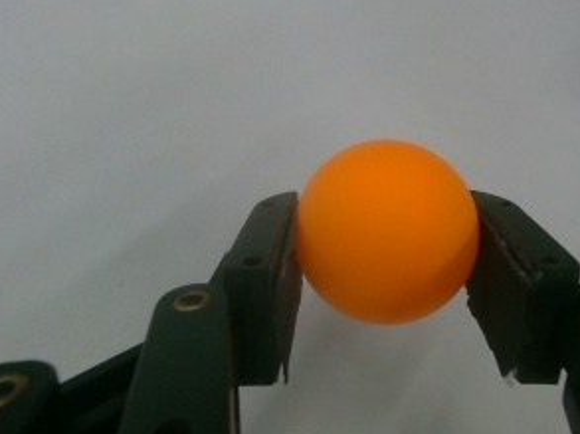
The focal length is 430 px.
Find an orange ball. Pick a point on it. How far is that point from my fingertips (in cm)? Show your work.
Where the fingertips would meet: pixel (377, 229), depth ~ 11.4 cm
Orange ball: pixel (388, 230), depth ~ 6.8 cm
Forward = object depth - fingertip depth = 6.8 - 11.4 = -4.6 cm
Right of the fingertips ~ -0.2 cm
Down from the fingertips ~ -0.3 cm
Straight-line distance = sqrt(forward**2 + right**2 + down**2) = sqrt((-4.6)**2 + (-0.2)**2 + (-0.3)**2) = 4.6 cm
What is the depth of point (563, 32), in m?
0.249
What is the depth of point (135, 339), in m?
0.131
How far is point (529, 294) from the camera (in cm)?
6.4
